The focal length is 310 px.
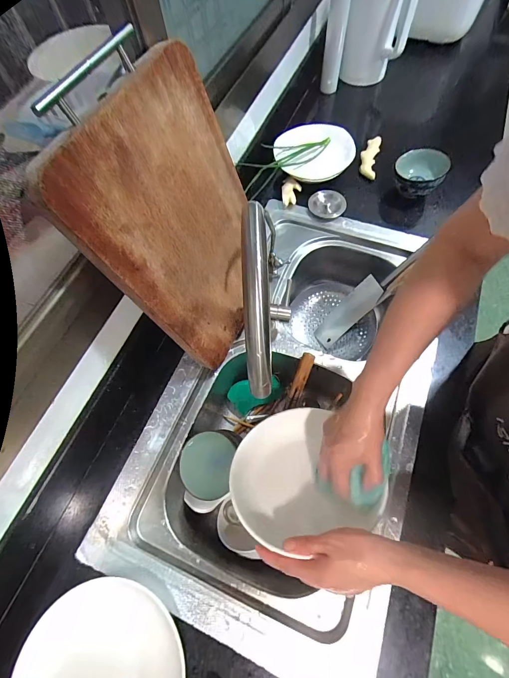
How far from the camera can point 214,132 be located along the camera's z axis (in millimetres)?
426

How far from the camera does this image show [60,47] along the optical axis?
65.0 centimetres

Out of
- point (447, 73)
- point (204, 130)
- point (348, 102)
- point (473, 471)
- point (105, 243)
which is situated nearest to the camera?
point (105, 243)

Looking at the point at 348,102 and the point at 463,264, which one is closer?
the point at 463,264

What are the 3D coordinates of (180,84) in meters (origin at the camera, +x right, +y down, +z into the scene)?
(-0.086, -0.297, 0.361)

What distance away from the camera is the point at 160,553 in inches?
18.75

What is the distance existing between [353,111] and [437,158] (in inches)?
18.42

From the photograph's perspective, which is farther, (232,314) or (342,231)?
(342,231)

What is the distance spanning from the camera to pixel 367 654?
0.412 m

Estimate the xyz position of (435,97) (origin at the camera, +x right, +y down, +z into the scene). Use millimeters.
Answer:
(660, -878, 1130)

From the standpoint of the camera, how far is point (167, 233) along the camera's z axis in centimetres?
39.9

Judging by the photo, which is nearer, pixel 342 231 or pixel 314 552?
pixel 314 552

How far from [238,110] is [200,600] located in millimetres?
951

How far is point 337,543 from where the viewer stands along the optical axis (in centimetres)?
34.6

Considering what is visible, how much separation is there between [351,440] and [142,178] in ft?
1.316

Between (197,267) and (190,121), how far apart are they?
18.3 centimetres

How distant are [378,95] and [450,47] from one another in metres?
0.299

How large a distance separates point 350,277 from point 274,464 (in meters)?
0.550

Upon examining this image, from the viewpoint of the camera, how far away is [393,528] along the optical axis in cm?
46.8

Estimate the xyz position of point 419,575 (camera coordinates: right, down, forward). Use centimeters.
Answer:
(16.1, 23.0, 30.1)

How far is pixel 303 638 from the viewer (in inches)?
16.74

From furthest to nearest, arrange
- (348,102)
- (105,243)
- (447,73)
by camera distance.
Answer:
(447,73), (348,102), (105,243)

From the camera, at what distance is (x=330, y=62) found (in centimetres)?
82.5
